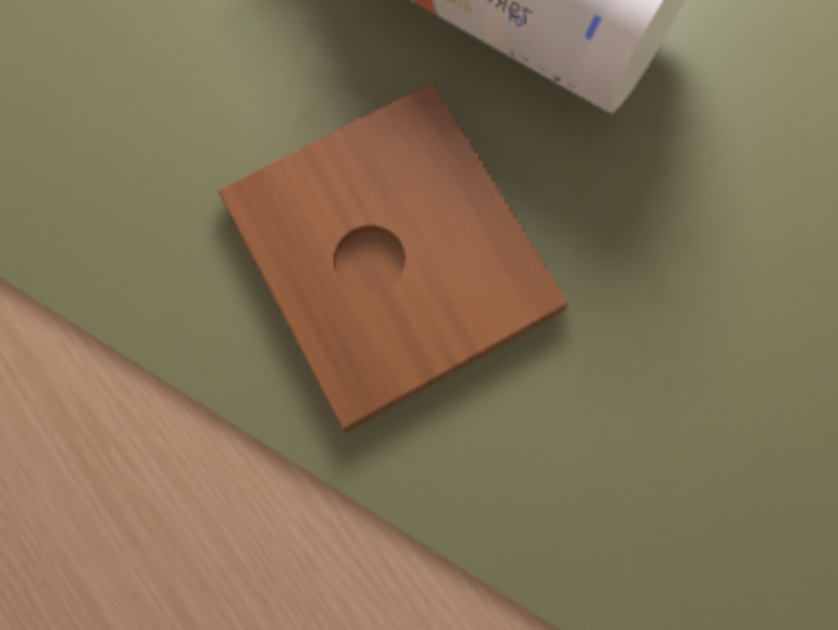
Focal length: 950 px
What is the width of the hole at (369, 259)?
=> around 0.027 m
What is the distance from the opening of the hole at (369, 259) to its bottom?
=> around 0.006 m
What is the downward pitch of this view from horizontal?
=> around 76°
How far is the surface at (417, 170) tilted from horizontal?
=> around 0°
